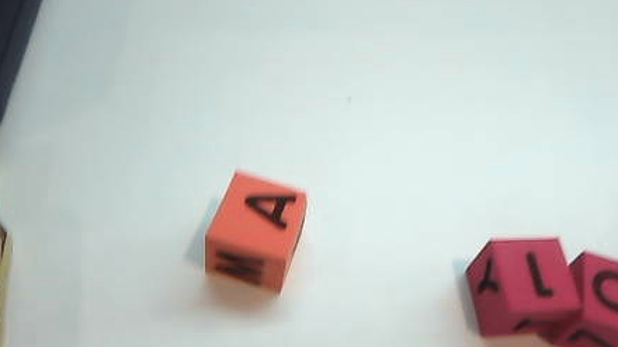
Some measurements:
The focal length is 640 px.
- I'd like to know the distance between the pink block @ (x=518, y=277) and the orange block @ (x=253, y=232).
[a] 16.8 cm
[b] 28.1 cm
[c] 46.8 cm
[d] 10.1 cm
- [a] 16.8 cm
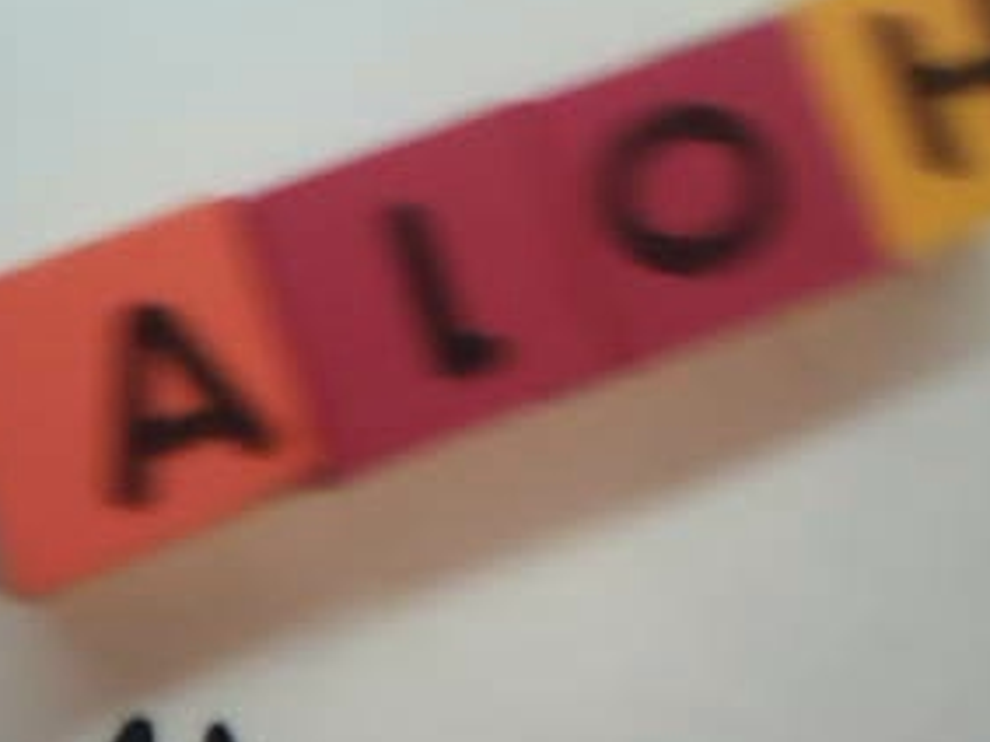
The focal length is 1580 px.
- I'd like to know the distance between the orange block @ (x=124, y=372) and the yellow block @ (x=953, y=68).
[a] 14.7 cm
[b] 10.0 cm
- [a] 14.7 cm
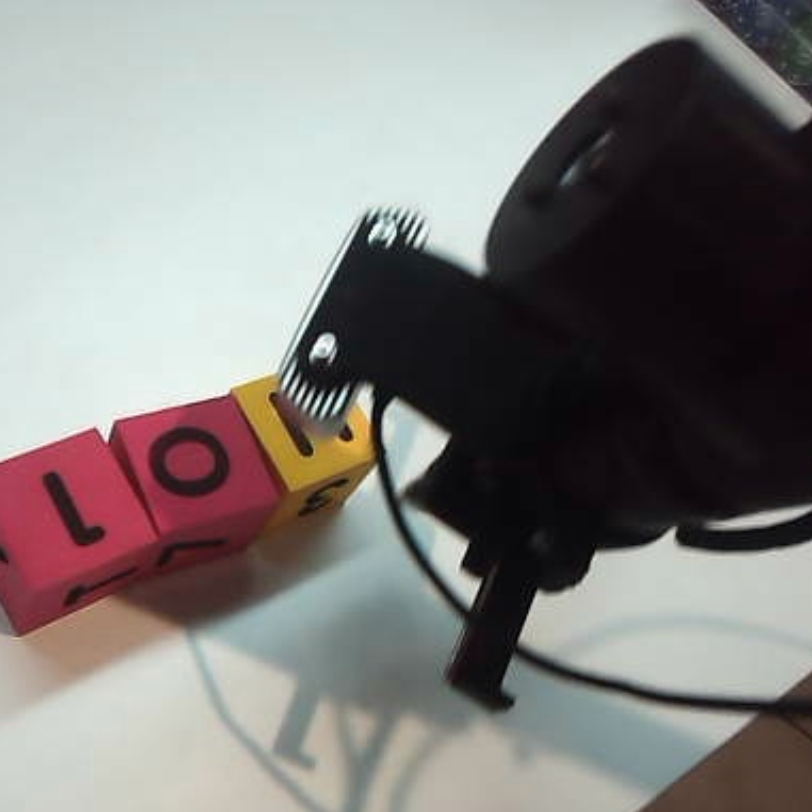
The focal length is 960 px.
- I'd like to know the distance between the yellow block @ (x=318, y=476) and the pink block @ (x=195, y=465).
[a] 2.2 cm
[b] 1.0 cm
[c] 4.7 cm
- [c] 4.7 cm
